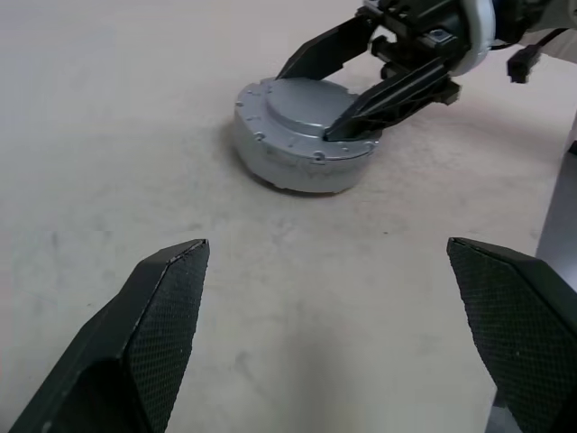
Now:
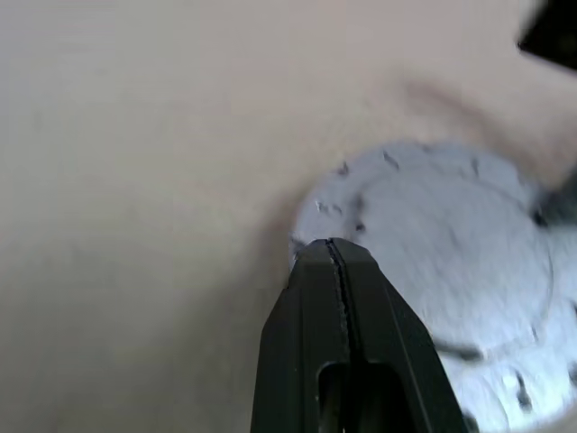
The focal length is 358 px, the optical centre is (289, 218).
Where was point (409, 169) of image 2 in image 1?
[289, 86]
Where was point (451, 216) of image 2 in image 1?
[308, 102]
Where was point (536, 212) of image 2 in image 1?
[360, 99]
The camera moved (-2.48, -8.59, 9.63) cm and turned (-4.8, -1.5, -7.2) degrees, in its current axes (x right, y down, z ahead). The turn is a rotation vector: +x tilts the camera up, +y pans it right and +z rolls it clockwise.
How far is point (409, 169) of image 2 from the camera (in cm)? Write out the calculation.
Match in image 1: (289, 86)
Lens distortion: small
Corrected for the turn = (289, 86) rotated by (4.8, 1.5, 7.2) degrees = (318, 52)
Disparity in y = 52 − 169 = -117 px
Pixels from centre = 52 − 218 = -166 px
Depth = (focal length × move down − pixels from centre × move ahead) / disparity = (358 × (-8.59) − (-166) × 9.63) / (-117) = (-3075.22 − (-1598.58)) / (-117) = -1476.64 / (-117) = 12.6 cm
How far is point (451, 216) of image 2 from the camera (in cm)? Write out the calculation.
Match in image 1: (308, 102)
Lens distortion: small
Corrected for the turn = (308, 102) rotated by (4.8, 1.5, 7.2) degrees = (335, 72)
Disparity in y = 72 − 216 = -144 px
Pixels from centre = 72 − 218 = -146 px
Depth = (focal length × move down − pixels from centre × move ahead) / disparity = (358 × (-8.59) − (-146) × 9.63) / (-144) = (-3075.22 − (-1405.98)) / (-144) = -1669.24 / (-144) = 11.6 cm
